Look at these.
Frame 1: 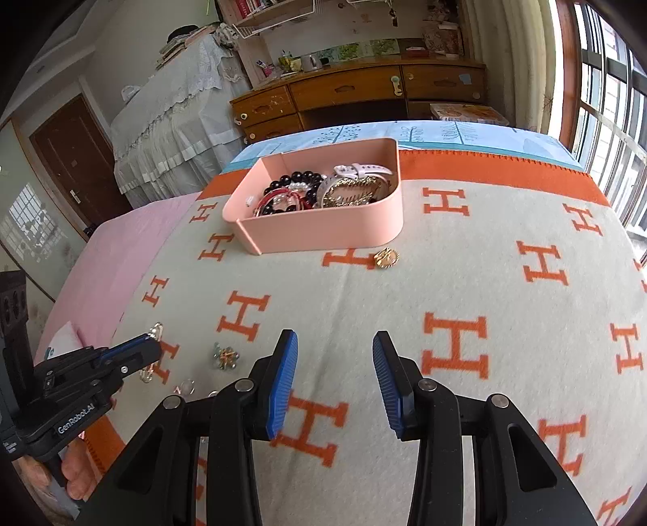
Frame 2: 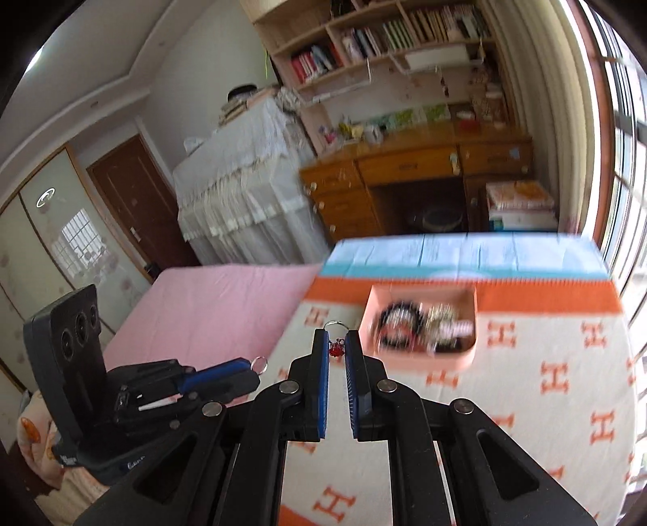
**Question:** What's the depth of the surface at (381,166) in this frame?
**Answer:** about 1067 millimetres

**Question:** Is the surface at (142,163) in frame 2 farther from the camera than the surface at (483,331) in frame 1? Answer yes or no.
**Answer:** yes

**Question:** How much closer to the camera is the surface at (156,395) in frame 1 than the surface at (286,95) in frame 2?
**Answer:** 932 millimetres

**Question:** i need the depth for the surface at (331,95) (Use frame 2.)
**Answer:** about 1104 millimetres

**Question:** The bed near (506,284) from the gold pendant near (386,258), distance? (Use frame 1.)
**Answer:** about 100 millimetres

